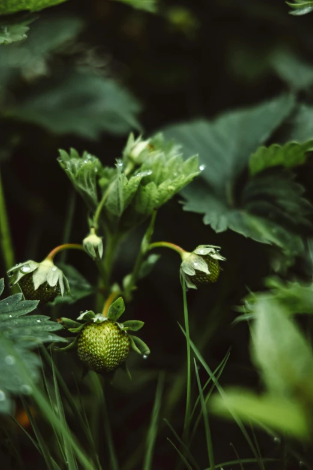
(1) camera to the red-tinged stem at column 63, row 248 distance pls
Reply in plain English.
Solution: The depth is 7.1 inches.
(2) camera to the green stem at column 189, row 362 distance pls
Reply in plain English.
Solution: The depth is 6.4 inches.
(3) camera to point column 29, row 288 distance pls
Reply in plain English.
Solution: The depth is 6.7 inches.
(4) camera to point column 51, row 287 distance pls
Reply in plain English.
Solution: The depth is 6.7 inches.
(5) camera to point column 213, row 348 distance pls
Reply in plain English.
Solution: The depth is 9.7 inches.
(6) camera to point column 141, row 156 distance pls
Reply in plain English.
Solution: The depth is 7.2 inches.
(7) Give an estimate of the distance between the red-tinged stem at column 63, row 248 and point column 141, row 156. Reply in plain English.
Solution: Around 1.3 inches, point to point.
